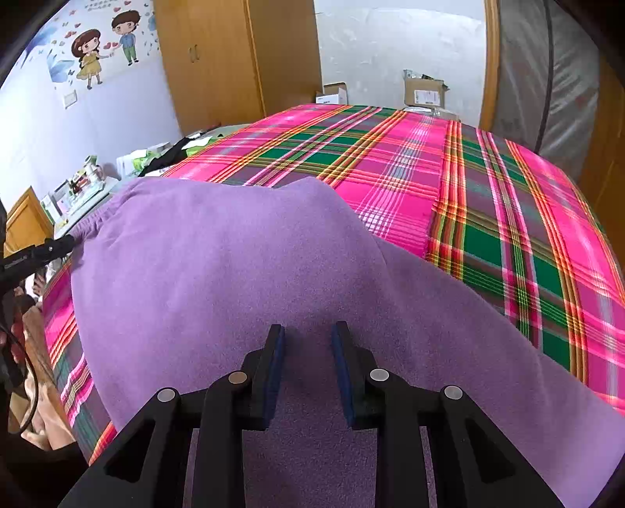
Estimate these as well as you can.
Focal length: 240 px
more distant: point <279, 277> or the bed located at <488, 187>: bed located at <488, 187>
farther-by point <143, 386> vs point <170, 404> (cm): 5
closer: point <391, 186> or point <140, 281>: point <140, 281>
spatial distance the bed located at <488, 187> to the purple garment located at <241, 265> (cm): 29
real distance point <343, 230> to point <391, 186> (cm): 11
